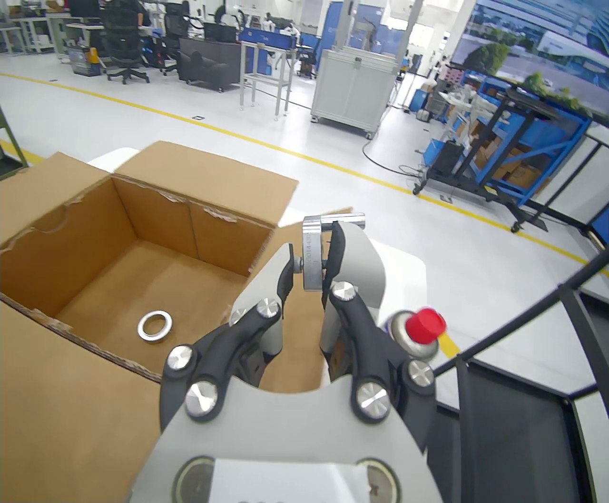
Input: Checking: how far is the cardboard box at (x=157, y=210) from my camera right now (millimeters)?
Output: 399 millimetres
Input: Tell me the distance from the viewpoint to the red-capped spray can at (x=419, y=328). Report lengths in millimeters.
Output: 239 millimetres
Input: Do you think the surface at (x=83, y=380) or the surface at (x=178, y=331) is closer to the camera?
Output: The surface at (x=83, y=380)
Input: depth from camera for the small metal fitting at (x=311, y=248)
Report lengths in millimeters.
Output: 121 millimetres
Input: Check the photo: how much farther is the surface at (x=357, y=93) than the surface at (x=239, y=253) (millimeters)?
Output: 2257 millimetres
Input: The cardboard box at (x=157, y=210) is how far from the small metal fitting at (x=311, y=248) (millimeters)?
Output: 380 millimetres
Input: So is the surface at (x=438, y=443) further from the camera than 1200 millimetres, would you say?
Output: No
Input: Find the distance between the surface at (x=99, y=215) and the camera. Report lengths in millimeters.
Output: 373 millimetres
